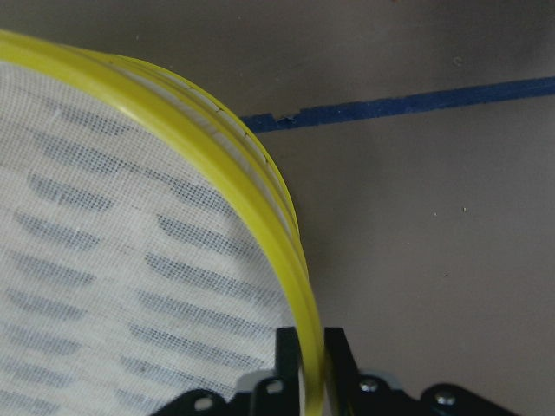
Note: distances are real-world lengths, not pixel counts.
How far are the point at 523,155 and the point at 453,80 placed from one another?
6.3 cm

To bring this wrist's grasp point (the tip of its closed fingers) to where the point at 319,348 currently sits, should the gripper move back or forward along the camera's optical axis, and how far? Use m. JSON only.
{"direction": "back", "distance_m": 0.024}

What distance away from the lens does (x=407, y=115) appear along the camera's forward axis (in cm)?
23.0

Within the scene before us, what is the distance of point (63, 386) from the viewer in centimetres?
16.8

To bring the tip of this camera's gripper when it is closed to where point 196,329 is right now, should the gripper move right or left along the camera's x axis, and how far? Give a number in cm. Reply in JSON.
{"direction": "left", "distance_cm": 4.5}

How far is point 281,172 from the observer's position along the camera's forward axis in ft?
0.77

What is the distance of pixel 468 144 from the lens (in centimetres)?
23.5

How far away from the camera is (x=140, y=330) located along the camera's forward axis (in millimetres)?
163

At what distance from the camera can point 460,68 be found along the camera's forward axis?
0.736 ft

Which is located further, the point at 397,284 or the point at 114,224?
the point at 397,284

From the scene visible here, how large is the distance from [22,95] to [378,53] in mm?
171

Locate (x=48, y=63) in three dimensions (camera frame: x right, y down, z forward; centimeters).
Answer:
(-6.1, -3.8, 10.6)

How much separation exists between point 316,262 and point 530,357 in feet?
0.54

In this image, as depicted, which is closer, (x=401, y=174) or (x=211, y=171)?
(x=211, y=171)

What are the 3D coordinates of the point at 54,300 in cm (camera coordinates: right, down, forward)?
(-8.9, 3.6, 15.9)

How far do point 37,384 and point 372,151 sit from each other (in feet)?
0.66

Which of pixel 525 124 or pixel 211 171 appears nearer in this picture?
pixel 211 171

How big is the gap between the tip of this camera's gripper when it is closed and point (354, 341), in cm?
11.7

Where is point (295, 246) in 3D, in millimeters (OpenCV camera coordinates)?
(5, 13, 135)

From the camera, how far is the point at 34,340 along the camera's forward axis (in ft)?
0.53

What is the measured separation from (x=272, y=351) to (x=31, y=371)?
100mm

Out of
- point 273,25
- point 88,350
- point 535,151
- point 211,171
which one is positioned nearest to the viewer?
point 211,171

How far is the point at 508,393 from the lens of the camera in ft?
0.92

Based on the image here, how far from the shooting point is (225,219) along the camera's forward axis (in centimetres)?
14.8

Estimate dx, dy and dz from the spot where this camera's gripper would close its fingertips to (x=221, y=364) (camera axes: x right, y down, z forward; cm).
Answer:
(-3.6, 0.7, 0.8)

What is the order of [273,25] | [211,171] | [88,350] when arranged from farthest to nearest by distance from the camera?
[273,25] > [88,350] > [211,171]

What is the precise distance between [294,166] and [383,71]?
2.84 inches
